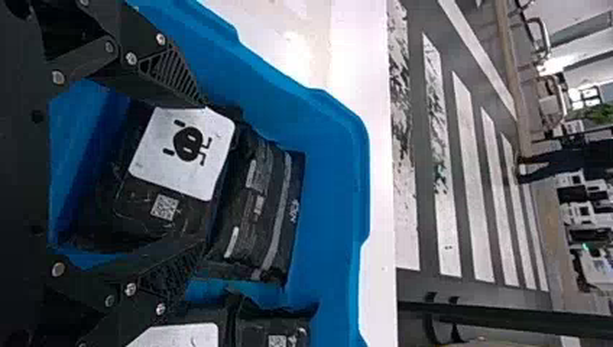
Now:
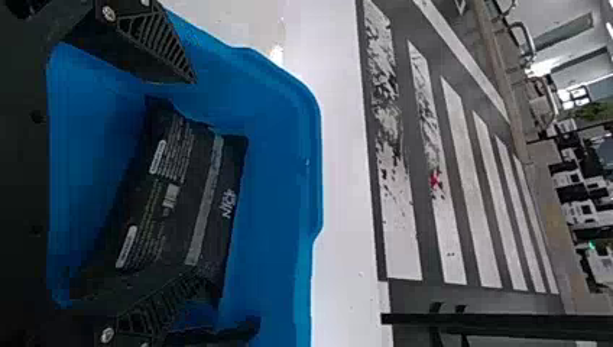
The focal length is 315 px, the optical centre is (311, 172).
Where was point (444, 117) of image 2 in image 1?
[453, 113]
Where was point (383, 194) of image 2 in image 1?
hidden
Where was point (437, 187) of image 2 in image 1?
[440, 181]
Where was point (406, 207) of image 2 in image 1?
[410, 200]
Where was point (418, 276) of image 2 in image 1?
[416, 267]
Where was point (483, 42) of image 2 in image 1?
[498, 35]
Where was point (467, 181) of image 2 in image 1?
[470, 177]
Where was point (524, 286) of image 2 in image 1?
[515, 282]
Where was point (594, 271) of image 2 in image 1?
[586, 271]
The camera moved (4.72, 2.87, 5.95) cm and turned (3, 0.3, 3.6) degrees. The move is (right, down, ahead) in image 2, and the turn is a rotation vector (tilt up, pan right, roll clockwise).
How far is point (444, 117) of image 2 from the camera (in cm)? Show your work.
Same point in image 1: (453, 113)
Lens distortion: small
Corrected for the turn = (453, 113) rotated by (-3, -0.3, -3.6) degrees = (446, 121)
Shift in y = 121 - 117 = 4 px, too small to triangulate
Depth ≈ 312.9 cm
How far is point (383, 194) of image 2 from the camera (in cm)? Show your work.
Same point in image 1: hidden, so can't triangulate
Depth ≈ 189.9 cm
